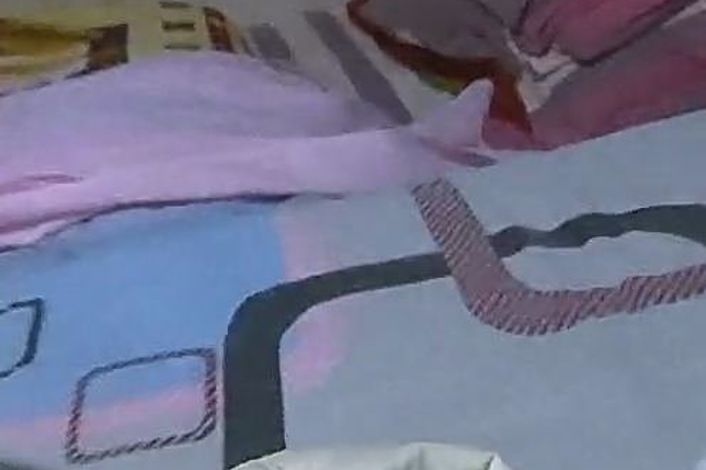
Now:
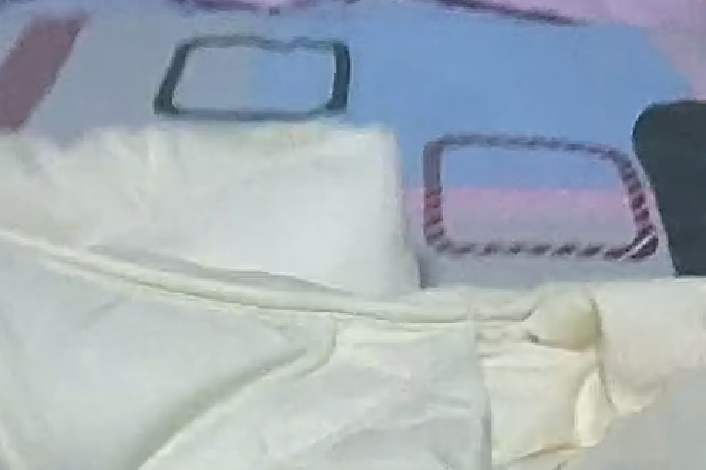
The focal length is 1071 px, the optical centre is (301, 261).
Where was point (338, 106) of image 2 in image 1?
[27, 359]
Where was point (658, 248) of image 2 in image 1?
[216, 426]
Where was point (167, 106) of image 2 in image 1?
out of view
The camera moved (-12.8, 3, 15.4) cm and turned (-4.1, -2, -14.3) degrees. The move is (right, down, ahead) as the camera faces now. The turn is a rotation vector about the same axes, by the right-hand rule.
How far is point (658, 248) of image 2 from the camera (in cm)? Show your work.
Same point in image 1: (216, 426)
Lens distortion: too large to triangulate
Estimated depth ≈ 28.2 cm
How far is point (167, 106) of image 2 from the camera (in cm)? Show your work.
Same point in image 1: out of view, so can't triangulate
Estimated depth ≈ 35.2 cm
